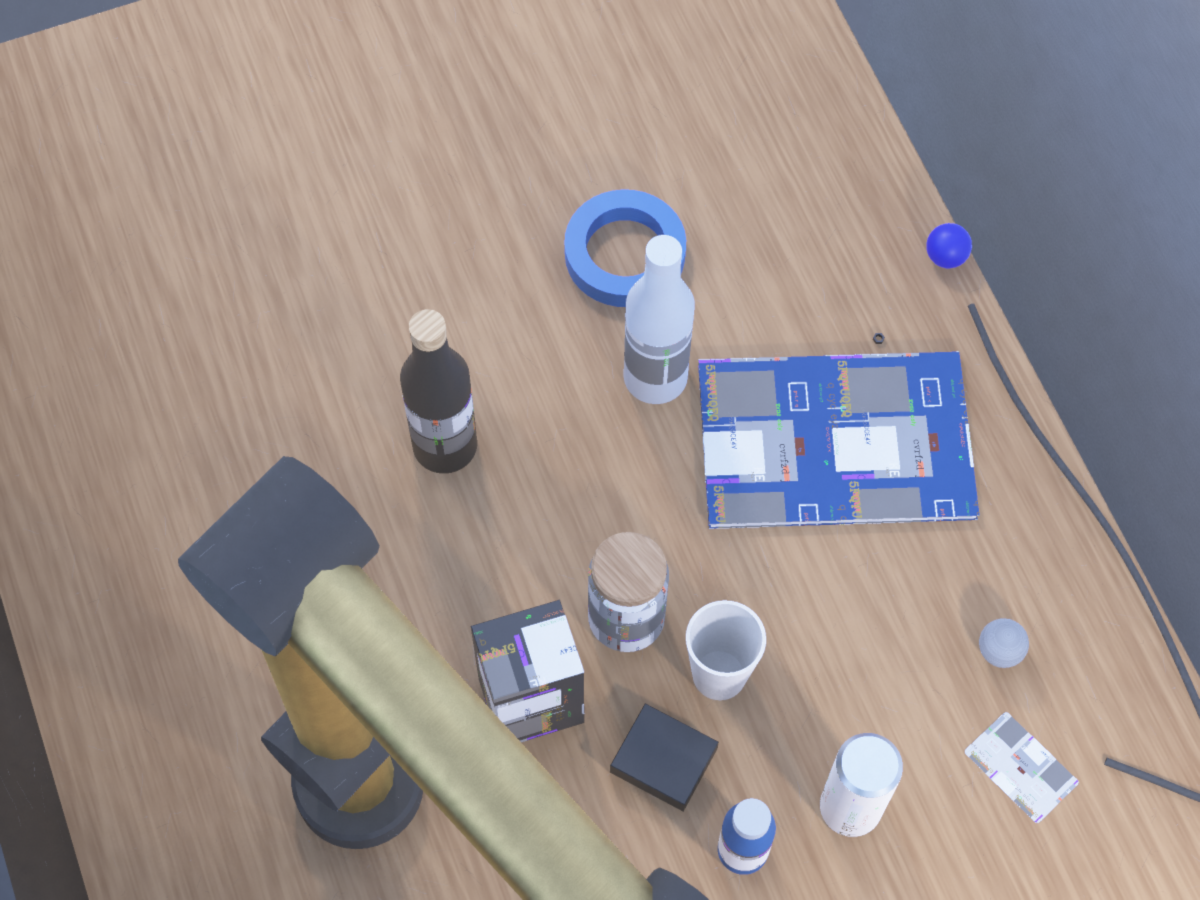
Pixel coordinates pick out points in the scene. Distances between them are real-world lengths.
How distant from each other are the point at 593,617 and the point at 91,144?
2.340 ft

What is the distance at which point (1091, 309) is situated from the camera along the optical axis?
2327mm

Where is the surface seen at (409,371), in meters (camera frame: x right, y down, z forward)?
(-0.161, -0.067, 1.745)

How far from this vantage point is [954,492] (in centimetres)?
186.8

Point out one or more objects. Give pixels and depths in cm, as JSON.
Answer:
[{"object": "ball", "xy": [1004, 643], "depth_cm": 177.5}]

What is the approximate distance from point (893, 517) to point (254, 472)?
0.583 metres

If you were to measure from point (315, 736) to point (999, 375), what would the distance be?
76.5 centimetres

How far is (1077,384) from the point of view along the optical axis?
95.99 inches

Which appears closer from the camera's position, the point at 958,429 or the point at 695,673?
the point at 695,673

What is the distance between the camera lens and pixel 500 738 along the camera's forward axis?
1.243 metres

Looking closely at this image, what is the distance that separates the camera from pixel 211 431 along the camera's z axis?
74.83 inches

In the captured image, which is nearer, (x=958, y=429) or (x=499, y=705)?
(x=499, y=705)

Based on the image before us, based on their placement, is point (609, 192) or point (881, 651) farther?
point (609, 192)

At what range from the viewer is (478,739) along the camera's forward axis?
4.050 ft

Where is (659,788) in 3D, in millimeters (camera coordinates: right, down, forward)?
(50, 286, 1739)

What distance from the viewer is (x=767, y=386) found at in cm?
191.2

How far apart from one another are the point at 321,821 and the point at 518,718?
0.185m

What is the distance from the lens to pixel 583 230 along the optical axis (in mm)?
1965
